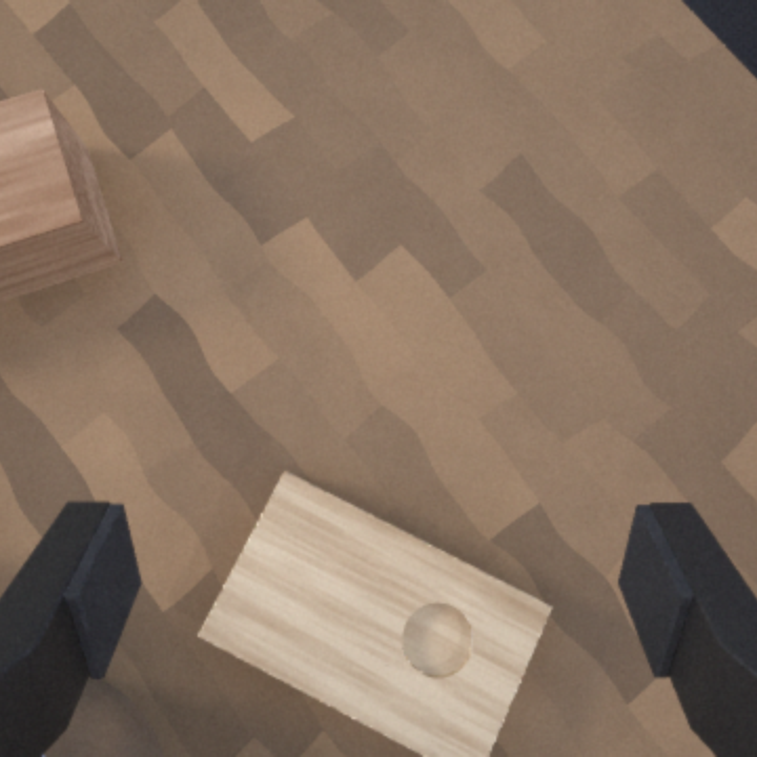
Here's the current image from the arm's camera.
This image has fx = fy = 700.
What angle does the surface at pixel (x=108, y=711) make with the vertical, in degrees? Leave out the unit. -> 7
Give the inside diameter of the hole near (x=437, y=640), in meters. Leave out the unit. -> 0.02
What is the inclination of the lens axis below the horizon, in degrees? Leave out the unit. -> 79
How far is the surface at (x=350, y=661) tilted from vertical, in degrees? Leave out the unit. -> 90
